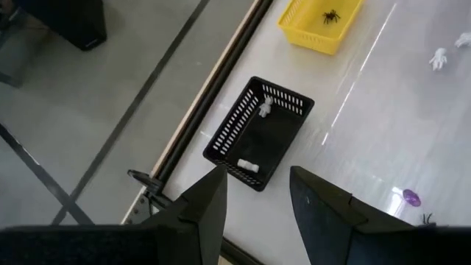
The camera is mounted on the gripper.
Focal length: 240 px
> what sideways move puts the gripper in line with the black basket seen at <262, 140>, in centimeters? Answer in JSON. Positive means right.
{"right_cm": 3.1}
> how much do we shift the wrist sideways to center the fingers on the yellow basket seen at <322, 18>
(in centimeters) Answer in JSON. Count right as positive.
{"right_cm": 14.9}
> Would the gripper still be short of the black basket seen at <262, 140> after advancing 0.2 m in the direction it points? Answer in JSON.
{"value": true}
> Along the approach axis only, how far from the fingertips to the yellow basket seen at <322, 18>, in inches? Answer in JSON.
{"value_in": 15.8}
